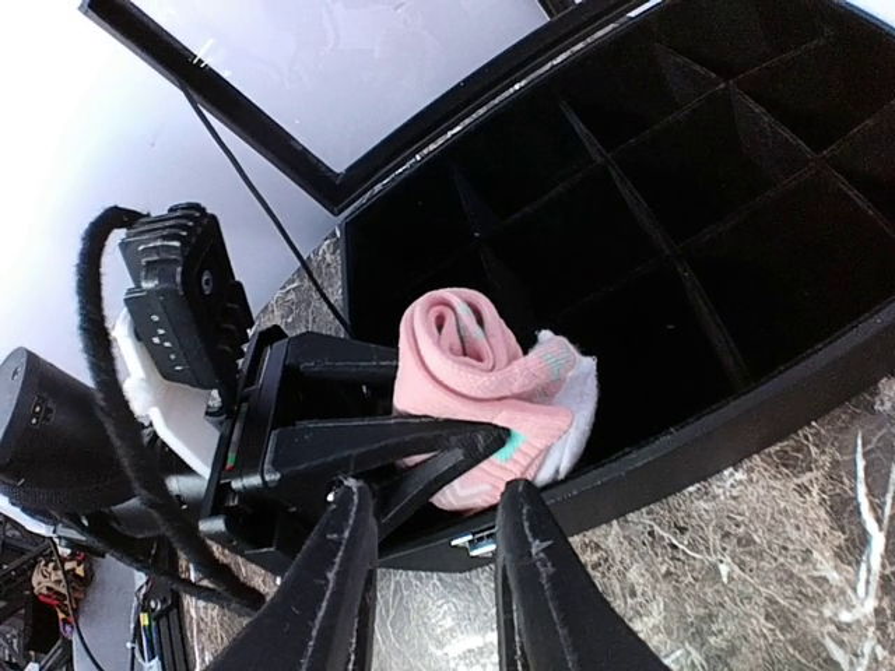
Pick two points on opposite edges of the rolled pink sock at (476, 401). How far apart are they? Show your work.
Real size ≈ 6.9 cm
Edge pixels: (393, 394), (595, 412)
Apparent size = √((595 - 393)² + (412 - 394)²) = 203 px
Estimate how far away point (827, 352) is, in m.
0.117
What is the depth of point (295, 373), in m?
0.183
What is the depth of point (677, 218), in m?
0.221
